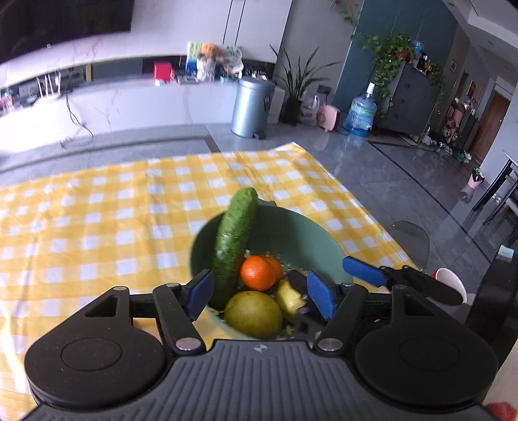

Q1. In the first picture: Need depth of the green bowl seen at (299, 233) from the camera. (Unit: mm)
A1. 350 mm

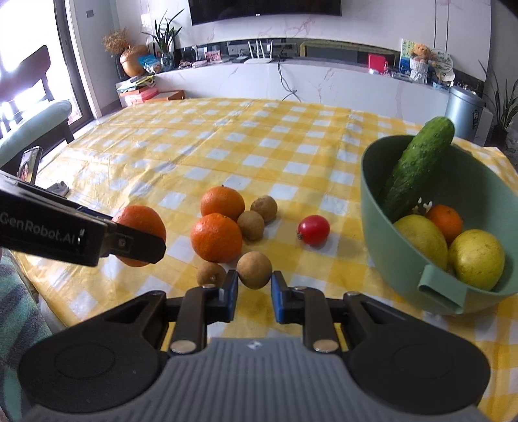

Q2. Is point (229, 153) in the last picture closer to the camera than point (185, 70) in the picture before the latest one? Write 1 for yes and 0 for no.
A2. 1

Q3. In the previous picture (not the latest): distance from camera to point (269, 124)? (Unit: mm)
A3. 1894 mm

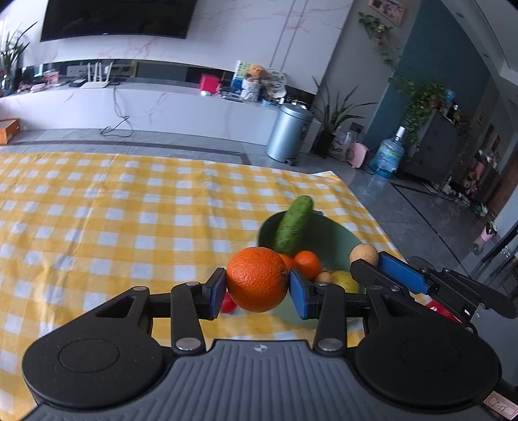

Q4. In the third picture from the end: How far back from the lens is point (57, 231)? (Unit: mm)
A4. 308 mm

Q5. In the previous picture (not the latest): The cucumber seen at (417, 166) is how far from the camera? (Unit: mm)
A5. 185 mm

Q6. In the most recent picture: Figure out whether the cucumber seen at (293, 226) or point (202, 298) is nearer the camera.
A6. Point (202, 298)

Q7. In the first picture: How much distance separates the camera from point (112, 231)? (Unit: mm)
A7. 343 mm

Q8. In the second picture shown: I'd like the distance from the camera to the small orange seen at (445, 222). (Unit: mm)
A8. 185 mm

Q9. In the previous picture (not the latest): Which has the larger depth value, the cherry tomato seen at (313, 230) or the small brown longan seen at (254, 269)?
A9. The cherry tomato

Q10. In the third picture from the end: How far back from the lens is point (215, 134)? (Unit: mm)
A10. 1566 mm

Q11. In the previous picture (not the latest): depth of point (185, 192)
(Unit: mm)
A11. 302 mm

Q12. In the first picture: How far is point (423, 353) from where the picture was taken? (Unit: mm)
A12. 47 mm

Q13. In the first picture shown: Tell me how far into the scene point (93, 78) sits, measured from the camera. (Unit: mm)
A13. 1226 mm

